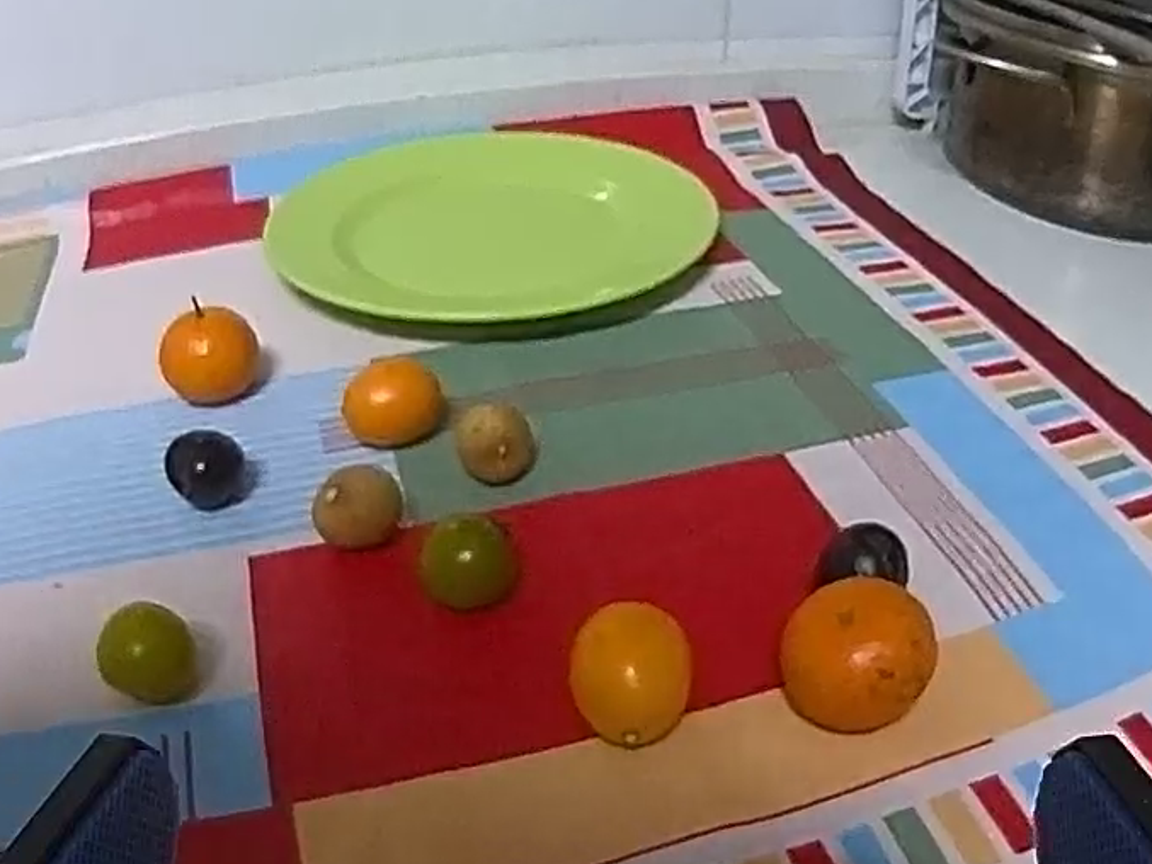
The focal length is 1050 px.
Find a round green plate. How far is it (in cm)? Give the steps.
Pixel: (453, 232)
Edge pixels: (266, 244), (717, 212)
Size in the image = sqrt((717 - 266)^2 + (244 - 212)^2) = 452 px
Physical size ≈ 21.5 cm
Distance = focal length * physical size / size in the image = 1050 * 21.5 / 452 = 49.9 cm
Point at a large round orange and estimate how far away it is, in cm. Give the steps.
Pixel: (860, 653)
Edge pixels: (780, 654), (936, 654)
Size in the image = 936 - 780 = 156 px
Physical size ≈ 4.0 cm
Distance = focal length * physical size / size in the image = 1050 * 4.0 / 156 = 26.9 cm
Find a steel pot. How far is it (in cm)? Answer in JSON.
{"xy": [1086, 138], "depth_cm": 51.5}
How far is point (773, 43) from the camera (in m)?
0.64
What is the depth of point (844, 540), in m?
0.29
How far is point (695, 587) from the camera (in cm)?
31.2
